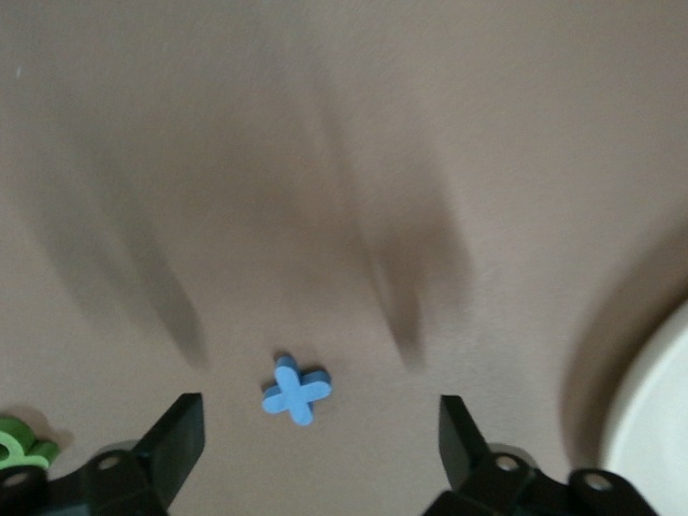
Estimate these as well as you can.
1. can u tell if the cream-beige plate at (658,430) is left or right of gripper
Right
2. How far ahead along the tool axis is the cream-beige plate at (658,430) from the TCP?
6 mm
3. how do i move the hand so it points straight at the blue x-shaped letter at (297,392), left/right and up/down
Left: 10 mm, up: 9 mm
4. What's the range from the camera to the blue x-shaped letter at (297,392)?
168 mm
